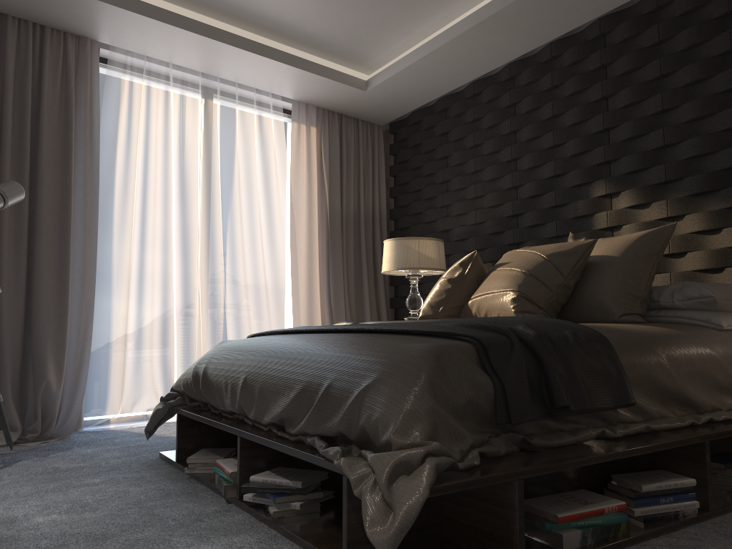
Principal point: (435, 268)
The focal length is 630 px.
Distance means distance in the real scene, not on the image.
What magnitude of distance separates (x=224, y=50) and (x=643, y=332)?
11.1 feet

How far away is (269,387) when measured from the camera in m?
2.11

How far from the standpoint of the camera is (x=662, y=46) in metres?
3.52

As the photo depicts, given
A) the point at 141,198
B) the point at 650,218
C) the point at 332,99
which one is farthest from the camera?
the point at 332,99

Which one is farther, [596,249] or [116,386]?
[116,386]

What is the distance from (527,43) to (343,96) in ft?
5.42

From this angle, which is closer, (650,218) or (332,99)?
(650,218)

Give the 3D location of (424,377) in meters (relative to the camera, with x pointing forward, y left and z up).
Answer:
(1.58, 0.03, -0.28)

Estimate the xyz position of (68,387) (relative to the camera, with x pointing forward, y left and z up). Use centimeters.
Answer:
(375, 219, -71)

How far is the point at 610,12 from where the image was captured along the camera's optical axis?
3889 mm

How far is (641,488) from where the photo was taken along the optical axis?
1.89 m

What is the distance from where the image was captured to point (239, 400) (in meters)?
2.29

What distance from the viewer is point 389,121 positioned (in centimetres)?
573

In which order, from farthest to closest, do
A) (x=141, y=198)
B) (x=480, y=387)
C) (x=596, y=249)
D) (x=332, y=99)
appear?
(x=332, y=99), (x=141, y=198), (x=596, y=249), (x=480, y=387)

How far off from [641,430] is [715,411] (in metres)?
0.52

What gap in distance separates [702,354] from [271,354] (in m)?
1.60

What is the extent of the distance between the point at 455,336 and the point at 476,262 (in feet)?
4.32

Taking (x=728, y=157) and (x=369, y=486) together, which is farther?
(x=728, y=157)

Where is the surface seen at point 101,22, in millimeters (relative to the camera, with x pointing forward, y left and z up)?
(3853, 2041, 1506)

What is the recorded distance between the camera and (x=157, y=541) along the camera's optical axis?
1.82 meters

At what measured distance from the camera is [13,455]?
3.14 m

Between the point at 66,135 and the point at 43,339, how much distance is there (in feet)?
4.14

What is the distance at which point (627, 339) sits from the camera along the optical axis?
2.19 m
